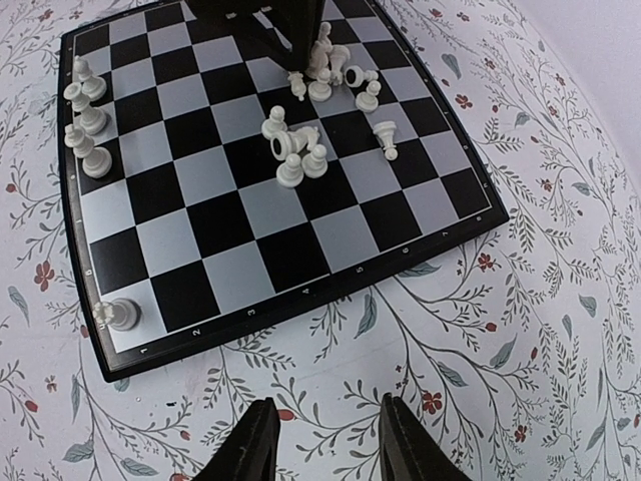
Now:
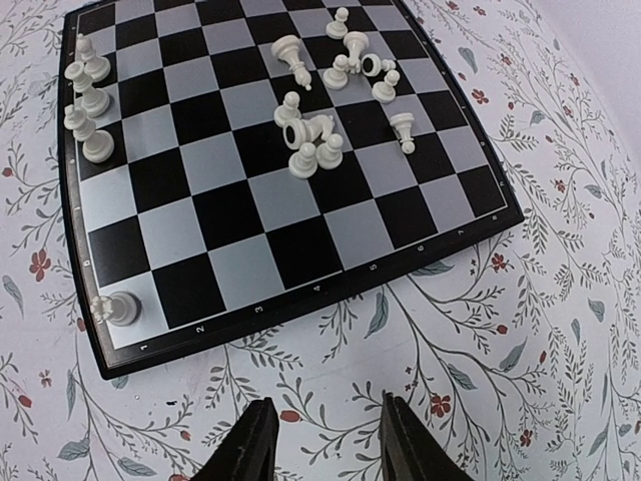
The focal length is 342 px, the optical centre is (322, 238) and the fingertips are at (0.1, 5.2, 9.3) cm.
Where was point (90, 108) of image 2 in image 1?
[88, 126]
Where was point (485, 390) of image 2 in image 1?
[476, 387]
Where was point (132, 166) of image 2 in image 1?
[130, 181]
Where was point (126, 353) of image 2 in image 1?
[127, 356]
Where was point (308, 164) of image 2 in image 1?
[294, 174]
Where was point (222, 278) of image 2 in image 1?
[216, 283]
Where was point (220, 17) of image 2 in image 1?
[209, 35]
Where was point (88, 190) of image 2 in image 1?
[89, 204]
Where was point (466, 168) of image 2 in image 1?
[449, 172]
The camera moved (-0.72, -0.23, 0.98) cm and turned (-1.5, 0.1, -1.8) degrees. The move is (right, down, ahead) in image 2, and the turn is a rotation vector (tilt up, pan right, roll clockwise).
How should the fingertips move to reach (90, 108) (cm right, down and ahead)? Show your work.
In image 1: (88, 126)
Lens distortion: too large to triangulate
Estimated depth ≈ 16.3 cm
Right of the camera ≈ -13.9 cm
Down from the camera ≈ -7.8 cm
Offset = (right, down, depth) − fingertips = (-13.9, -7.8, 16.3) − (0.1, 5.2, 9.3) = (-14.0, -13.0, 7.0) cm
Between the fingers? no
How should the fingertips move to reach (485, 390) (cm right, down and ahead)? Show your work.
In image 1: (476, 387)
Lens distortion: too large to triangulate
Estimated depth ≈ 19.7 cm
Right of the camera ≈ 11.0 cm
Down from the camera ≈ 10.2 cm
Offset = (right, down, depth) − fingertips = (11.0, 10.2, 19.7) − (0.1, 5.2, 9.3) = (10.9, 5.0, 10.4) cm
Between the fingers? no
